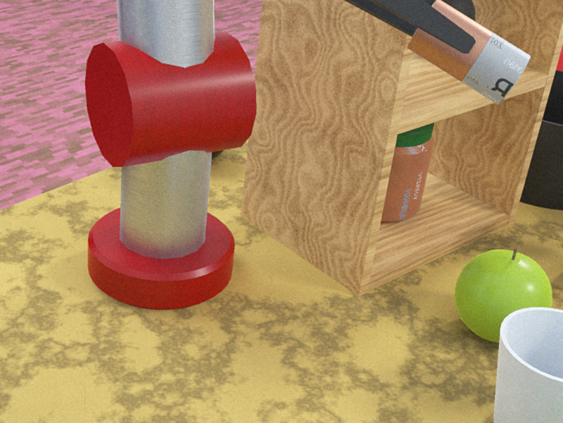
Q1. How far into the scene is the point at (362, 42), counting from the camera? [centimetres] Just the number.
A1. 69.6

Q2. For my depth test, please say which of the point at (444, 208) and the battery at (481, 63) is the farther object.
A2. point at (444, 208)

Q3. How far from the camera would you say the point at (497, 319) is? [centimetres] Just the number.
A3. 70.5

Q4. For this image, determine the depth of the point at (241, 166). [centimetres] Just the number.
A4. 96.2

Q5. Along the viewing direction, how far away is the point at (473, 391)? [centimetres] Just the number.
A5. 68.5

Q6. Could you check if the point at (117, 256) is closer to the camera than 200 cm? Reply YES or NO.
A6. YES.

